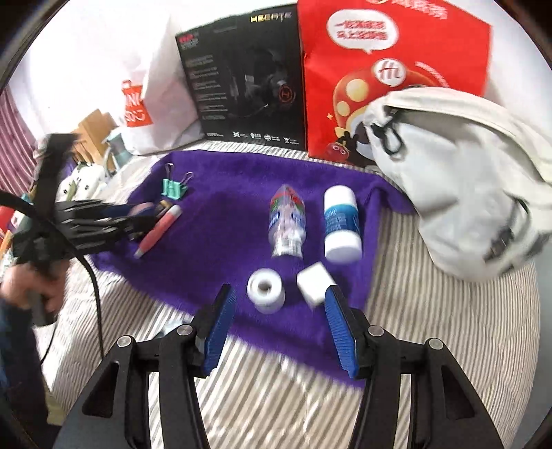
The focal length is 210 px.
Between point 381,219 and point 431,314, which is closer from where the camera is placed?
point 431,314

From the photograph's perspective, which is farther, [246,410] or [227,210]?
[227,210]

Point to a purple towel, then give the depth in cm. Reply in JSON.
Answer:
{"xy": [224, 207], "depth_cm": 26.6}

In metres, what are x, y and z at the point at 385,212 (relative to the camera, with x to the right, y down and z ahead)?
(0.132, -0.028, 0.242)

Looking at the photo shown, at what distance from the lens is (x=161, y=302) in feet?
0.677

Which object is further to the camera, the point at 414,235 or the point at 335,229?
the point at 414,235

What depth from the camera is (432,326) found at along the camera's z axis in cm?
15.8

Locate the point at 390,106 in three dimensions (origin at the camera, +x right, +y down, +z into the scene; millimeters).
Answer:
(100, -116, 148)

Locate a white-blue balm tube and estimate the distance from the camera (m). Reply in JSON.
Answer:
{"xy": [342, 225], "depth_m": 0.192}

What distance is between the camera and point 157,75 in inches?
9.24

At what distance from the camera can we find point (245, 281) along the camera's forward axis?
0.208 m

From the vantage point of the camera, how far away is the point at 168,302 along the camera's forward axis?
0.197 meters

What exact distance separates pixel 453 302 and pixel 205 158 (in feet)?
1.255

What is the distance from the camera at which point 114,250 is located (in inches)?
9.05

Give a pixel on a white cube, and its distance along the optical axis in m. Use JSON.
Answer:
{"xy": [316, 280], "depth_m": 0.173}

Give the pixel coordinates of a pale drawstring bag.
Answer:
(459,180)

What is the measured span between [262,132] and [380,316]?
315 millimetres

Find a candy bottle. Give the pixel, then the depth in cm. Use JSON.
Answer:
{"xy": [286, 221], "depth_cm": 20.1}

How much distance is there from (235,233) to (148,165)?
31.0cm

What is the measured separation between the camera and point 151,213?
21.3cm

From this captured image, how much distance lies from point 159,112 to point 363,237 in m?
0.387

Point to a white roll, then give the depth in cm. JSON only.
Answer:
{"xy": [266, 292], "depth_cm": 17.2}

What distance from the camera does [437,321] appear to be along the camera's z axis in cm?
16.0
